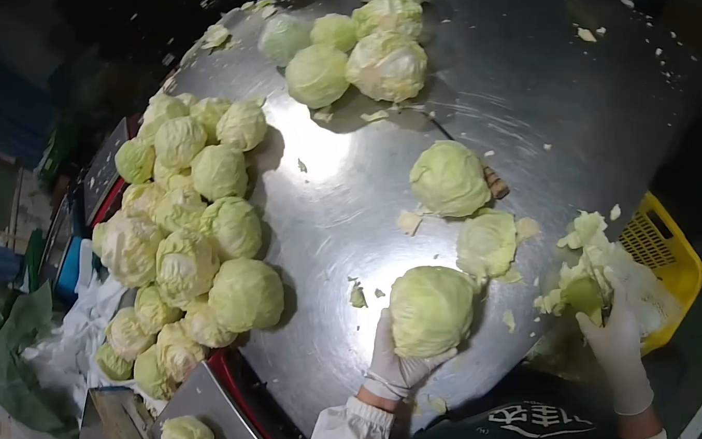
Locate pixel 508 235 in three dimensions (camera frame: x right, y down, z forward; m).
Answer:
(0.234, 0.024, 0.435)

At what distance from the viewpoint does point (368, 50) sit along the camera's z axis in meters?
0.51

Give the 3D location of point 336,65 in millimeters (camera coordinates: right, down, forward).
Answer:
(-36, -300, 571)

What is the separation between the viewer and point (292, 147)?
661 millimetres

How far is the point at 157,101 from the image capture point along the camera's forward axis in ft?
2.08

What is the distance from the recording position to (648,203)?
60.1 centimetres

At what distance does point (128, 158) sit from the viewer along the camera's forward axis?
0.64 m

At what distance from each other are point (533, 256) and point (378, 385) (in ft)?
0.99

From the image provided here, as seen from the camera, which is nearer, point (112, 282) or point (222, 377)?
point (222, 377)

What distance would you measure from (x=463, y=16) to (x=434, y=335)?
2.443ft

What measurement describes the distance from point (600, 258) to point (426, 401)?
355 millimetres

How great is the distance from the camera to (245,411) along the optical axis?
0.45 meters

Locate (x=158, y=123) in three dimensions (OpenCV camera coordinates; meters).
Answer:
(-0.464, -0.224, 0.630)

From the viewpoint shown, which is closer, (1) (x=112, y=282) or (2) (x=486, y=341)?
(2) (x=486, y=341)

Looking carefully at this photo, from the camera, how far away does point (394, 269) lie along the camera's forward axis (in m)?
0.51

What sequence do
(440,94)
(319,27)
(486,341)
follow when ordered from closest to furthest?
(486,341), (440,94), (319,27)

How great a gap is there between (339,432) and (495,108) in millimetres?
595

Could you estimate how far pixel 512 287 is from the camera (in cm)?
42.9

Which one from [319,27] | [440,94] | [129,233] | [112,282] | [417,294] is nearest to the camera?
[417,294]

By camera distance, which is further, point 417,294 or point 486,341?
point 486,341

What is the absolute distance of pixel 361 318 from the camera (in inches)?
19.94

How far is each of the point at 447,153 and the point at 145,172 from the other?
0.70 m

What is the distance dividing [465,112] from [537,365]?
2.452 ft
